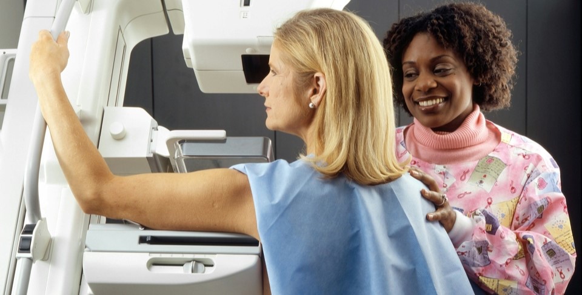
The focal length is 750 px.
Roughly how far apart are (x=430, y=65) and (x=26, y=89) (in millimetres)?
900

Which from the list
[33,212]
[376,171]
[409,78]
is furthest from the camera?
[409,78]

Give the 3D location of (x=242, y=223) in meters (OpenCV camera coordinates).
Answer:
(-0.08, 0.13, 1.23)

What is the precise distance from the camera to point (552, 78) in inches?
126

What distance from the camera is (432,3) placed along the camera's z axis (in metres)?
3.21

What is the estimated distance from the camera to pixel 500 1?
3.21 meters

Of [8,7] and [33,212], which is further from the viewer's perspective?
[8,7]

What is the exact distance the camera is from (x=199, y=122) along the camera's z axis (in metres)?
3.24

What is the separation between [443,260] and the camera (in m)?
1.24

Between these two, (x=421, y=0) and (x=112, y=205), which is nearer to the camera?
(x=112, y=205)

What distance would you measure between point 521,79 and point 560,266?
1838 millimetres

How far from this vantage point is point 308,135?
129cm

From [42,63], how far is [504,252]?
962 millimetres

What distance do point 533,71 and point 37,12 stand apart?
87.4 inches

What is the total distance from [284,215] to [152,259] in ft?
0.85

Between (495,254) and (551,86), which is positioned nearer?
(495,254)

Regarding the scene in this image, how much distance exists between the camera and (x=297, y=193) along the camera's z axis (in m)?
1.18

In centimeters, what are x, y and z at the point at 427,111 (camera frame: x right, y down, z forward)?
(31, -8, 167)

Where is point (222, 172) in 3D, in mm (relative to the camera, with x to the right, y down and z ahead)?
(-111, 40, 1204)

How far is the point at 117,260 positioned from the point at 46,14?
0.69m

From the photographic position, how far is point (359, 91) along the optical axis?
4.04 ft

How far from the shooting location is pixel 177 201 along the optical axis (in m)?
1.20

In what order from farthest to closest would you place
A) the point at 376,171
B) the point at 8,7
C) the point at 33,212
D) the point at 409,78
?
1. the point at 8,7
2. the point at 409,78
3. the point at 33,212
4. the point at 376,171
